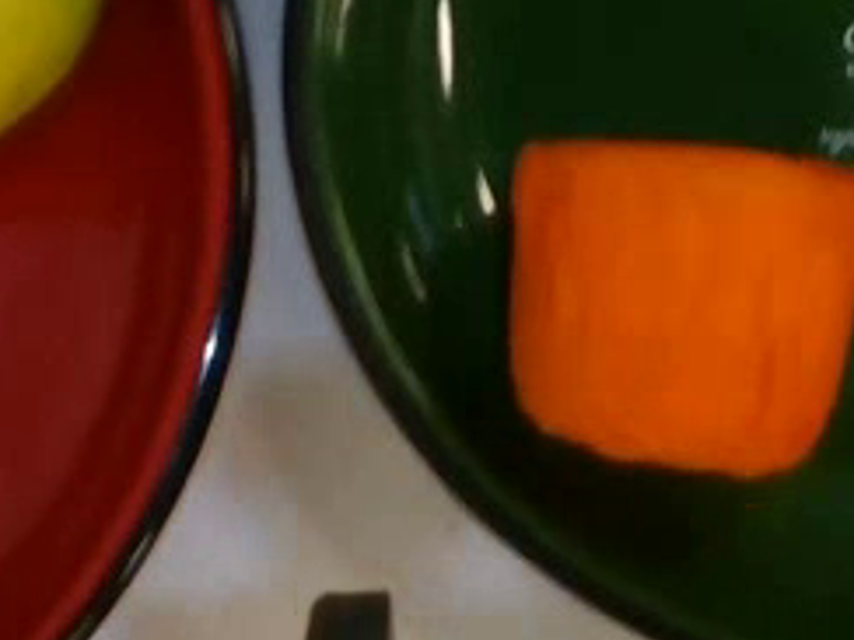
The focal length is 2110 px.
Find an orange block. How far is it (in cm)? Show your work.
Pixel: (687, 278)
Edge pixels: (511, 283), (851, 327)
Apparent size = sqrt((851 - 511)^2 + (327 - 283)^2) = 343 px
Physical size ≈ 5.5 cm
Depth = focal length * physical size / apparent size = 2110 * 5.5 / 343 = 33.8 cm
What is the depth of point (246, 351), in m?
0.391
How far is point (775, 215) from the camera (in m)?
0.325
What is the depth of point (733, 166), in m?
0.326
